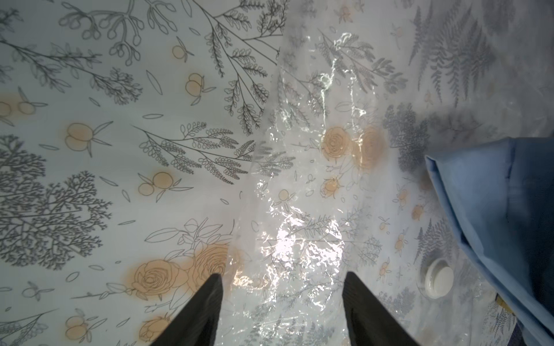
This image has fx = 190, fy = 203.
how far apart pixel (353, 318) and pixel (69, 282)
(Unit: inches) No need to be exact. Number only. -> 6
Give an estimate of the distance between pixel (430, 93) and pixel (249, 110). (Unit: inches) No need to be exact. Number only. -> 8
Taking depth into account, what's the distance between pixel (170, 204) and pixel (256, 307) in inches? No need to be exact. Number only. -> 5
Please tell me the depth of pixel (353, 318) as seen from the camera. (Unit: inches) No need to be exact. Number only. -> 3
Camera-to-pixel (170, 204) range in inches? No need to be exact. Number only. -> 5
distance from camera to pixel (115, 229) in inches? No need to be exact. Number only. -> 5
